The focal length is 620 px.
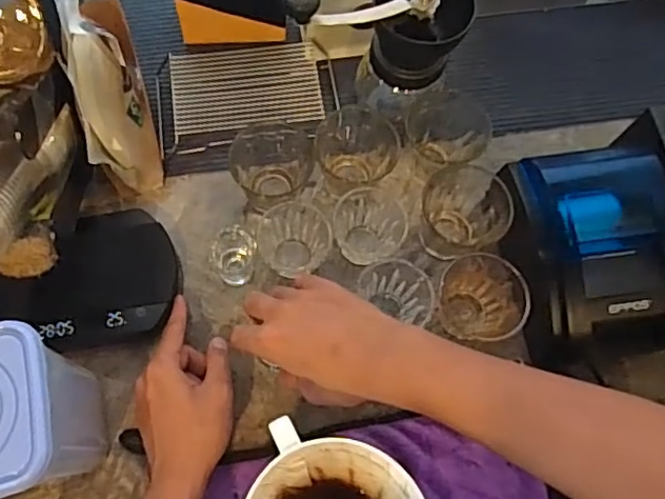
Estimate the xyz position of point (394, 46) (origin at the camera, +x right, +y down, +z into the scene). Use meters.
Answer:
(0.056, -0.189, 0.573)

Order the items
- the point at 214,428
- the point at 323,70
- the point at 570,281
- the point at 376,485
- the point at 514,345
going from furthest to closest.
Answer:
the point at 323,70, the point at 514,345, the point at 570,281, the point at 214,428, the point at 376,485

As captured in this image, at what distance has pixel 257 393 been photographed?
1.895ft

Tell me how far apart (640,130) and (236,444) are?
464 mm

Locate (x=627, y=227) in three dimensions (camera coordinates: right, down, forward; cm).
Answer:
(25.3, -2.1, 56.9)

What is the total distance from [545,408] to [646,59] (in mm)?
478

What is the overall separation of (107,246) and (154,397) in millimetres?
261

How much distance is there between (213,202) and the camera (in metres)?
0.63

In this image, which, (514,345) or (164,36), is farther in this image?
(164,36)

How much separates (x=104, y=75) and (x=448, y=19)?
328 mm

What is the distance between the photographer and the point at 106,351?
22.78 inches

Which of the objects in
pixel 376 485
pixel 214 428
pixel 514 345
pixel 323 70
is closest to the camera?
pixel 376 485

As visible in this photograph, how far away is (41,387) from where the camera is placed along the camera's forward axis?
0.39 m

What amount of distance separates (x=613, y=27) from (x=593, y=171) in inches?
10.72

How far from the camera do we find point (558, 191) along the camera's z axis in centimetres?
54.6

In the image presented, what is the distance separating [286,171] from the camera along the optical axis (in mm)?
637

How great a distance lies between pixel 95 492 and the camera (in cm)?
54.0

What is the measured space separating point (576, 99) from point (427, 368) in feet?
1.36

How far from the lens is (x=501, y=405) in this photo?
393 mm

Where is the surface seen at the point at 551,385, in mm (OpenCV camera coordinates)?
(125, 78, 385)

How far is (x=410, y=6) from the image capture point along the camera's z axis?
20.27 inches

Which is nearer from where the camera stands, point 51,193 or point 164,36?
point 51,193

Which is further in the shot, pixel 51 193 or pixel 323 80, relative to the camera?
pixel 323 80
